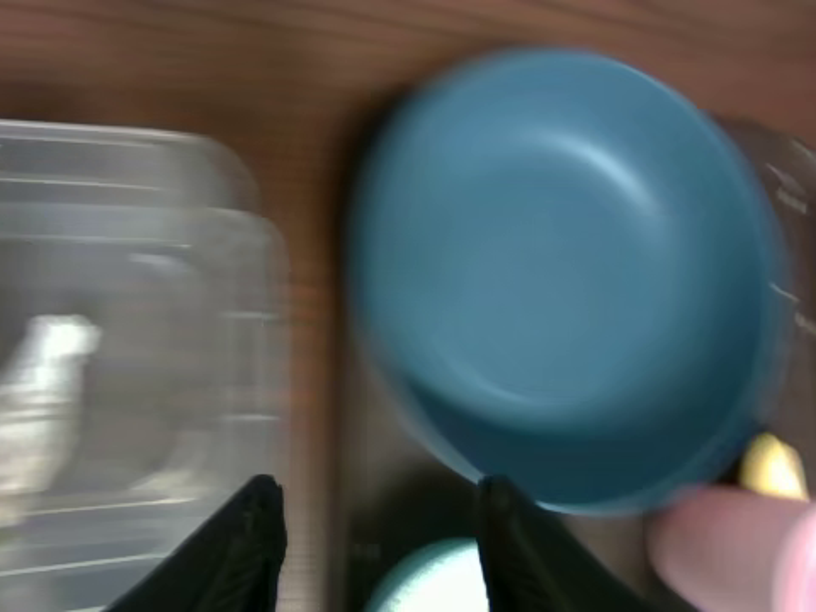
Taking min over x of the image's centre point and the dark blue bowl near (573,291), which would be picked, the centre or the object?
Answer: the centre
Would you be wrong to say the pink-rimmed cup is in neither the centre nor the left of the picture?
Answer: no
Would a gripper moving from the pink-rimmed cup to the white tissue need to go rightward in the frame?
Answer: no
